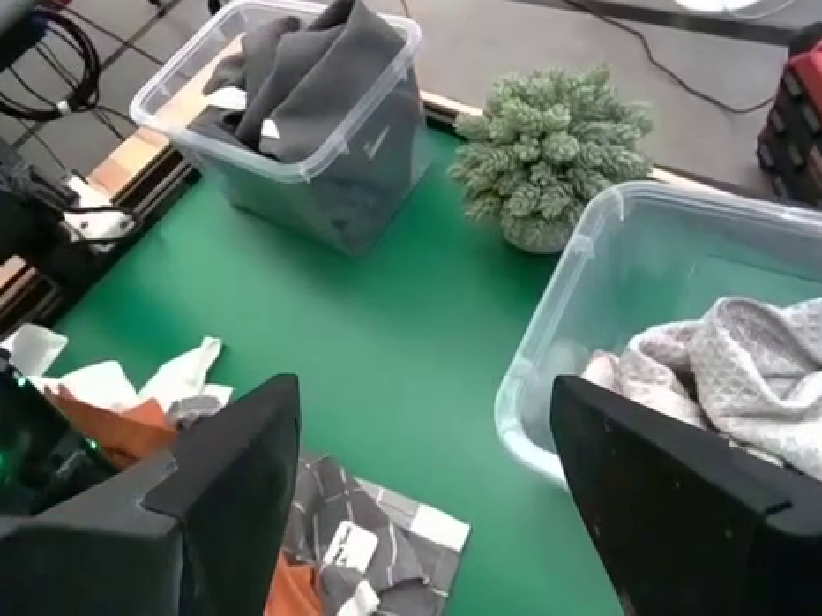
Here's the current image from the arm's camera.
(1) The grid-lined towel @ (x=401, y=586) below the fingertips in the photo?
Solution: yes
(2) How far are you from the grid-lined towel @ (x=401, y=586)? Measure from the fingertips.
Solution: approx. 34.1 cm
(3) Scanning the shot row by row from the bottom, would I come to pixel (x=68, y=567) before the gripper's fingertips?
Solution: yes
